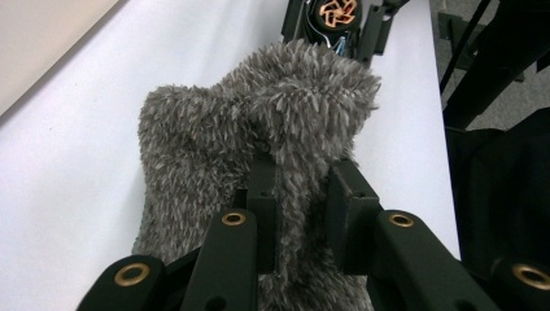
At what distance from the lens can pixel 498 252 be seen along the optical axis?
0.26 m

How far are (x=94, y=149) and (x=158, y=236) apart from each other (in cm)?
10.5

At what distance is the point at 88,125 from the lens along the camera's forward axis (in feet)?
0.66

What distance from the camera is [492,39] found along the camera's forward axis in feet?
1.21

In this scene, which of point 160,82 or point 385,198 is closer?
point 385,198

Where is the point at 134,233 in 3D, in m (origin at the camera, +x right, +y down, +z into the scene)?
(-0.087, 0.048, 0.173)

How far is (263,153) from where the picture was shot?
0.10 meters

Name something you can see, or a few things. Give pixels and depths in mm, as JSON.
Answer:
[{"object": "grey fuzzy sock", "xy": [260, 130], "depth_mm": 96}, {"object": "car", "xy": [337, 16], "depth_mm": 145}]

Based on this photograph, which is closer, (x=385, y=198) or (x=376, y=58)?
(x=385, y=198)

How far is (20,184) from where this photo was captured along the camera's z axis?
17.9 centimetres

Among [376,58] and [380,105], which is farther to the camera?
[376,58]

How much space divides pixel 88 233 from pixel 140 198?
1.38 inches

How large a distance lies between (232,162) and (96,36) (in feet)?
0.69

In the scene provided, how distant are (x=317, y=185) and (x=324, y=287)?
0.03 m

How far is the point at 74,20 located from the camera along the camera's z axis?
0.688ft

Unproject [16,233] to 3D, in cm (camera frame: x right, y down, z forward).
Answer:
(-15.5, 4.7, 16.7)

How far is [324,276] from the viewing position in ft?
0.31

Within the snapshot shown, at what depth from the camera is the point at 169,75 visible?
0.733 ft
